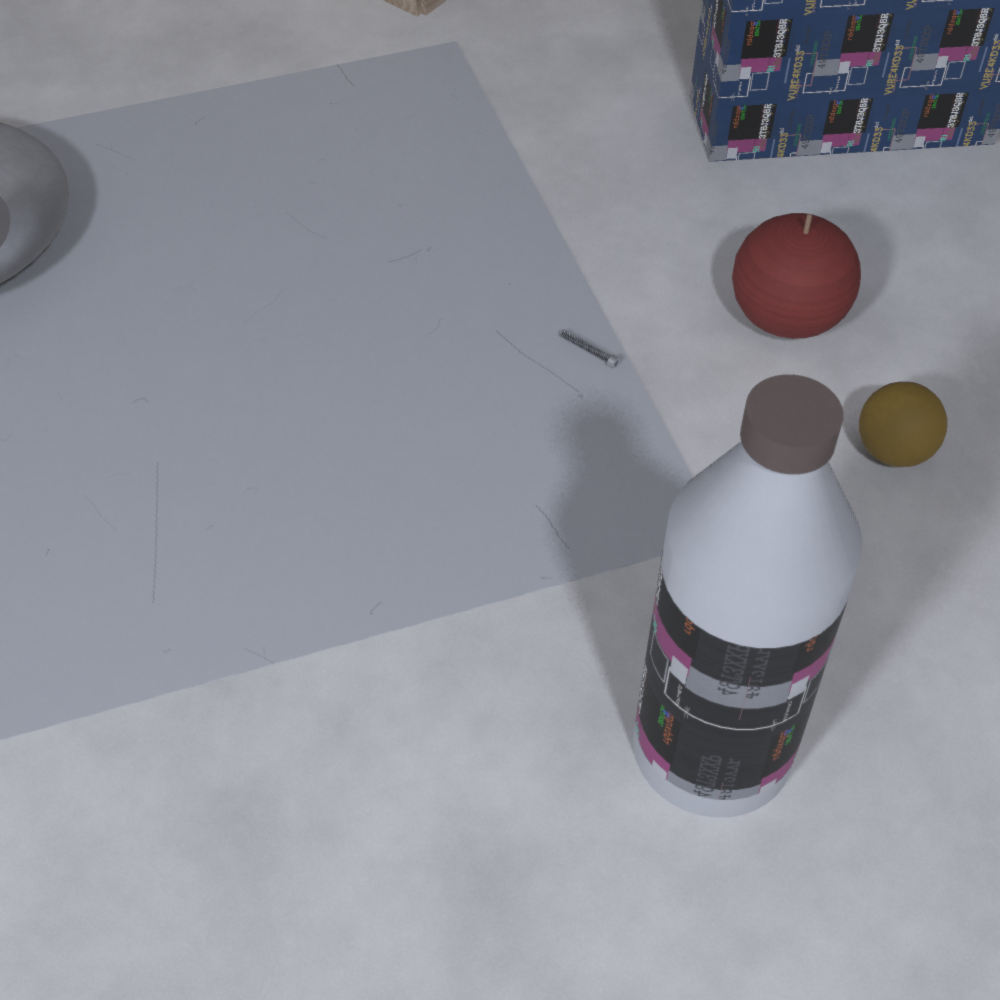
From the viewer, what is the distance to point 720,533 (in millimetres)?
511

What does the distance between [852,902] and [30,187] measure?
1.802 ft

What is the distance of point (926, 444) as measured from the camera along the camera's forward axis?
71.5 cm

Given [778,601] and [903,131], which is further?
[903,131]

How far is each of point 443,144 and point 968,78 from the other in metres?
0.286

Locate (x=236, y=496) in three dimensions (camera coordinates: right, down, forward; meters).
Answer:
(-0.121, -0.002, 0.723)

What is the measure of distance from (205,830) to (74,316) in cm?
29.7

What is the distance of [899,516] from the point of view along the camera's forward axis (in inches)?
28.47

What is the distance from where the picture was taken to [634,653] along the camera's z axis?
67.5 cm

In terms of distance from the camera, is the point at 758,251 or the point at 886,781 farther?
the point at 758,251

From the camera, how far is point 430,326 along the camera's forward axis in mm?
792

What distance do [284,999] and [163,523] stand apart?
0.230 meters

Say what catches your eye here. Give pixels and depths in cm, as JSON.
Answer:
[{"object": "ball", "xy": [903, 424], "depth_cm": 71.2}, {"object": "bolt", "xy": [591, 349], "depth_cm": 77.9}]

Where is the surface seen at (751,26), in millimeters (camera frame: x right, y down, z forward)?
(128, -242, 807)

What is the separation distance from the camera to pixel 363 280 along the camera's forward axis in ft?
2.665

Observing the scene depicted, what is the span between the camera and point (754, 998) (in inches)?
22.93

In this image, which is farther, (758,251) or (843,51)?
(843,51)

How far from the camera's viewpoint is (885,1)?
0.804 metres
